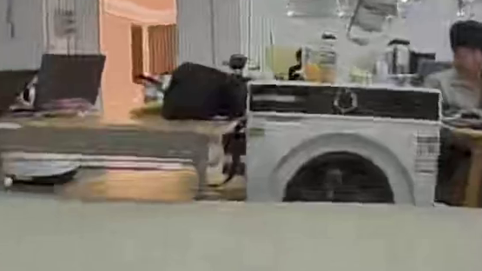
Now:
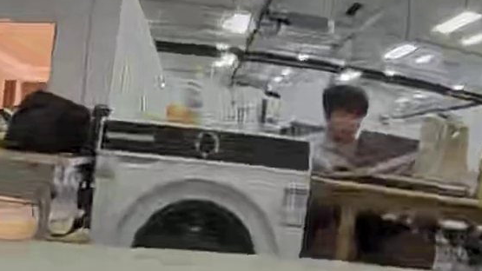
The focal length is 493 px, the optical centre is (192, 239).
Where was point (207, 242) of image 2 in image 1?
[349, 187]
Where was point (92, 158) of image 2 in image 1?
[243, 120]
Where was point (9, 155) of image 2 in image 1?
[169, 126]
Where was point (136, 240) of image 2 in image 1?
[288, 190]
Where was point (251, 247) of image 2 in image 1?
[390, 192]
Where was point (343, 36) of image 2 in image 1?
out of view
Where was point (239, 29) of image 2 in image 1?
out of view
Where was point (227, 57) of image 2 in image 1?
out of view
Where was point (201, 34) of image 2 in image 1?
out of view
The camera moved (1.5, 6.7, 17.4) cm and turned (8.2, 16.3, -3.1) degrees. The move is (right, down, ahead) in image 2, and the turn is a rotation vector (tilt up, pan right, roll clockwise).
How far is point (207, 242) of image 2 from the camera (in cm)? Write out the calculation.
Match in image 1: (349, 187)
Lens distortion: too large to triangulate
Estimated depth ≈ 137.2 cm
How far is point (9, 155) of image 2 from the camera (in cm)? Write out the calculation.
Match in image 1: (169, 126)
Lens distortion: too large to triangulate
Estimated depth ≈ 108.5 cm
